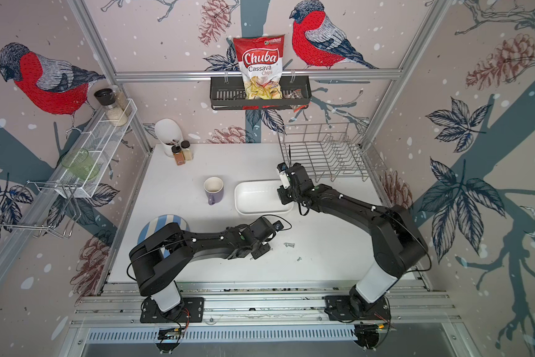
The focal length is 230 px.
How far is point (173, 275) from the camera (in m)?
0.462
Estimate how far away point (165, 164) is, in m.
1.178
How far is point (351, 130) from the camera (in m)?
1.225
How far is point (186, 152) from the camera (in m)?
1.137
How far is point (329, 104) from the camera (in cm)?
112.1
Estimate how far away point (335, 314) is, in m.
0.733
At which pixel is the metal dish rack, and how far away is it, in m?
(334, 152), 1.129 m
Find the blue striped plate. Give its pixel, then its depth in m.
(156, 224), 0.950 m
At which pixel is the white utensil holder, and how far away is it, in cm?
(170, 132), 112.9 cm
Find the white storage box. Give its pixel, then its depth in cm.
(252, 197), 103.4 cm
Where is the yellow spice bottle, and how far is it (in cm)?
(188, 154), 114.7 cm
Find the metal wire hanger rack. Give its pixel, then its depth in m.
(52, 208), 0.681 m
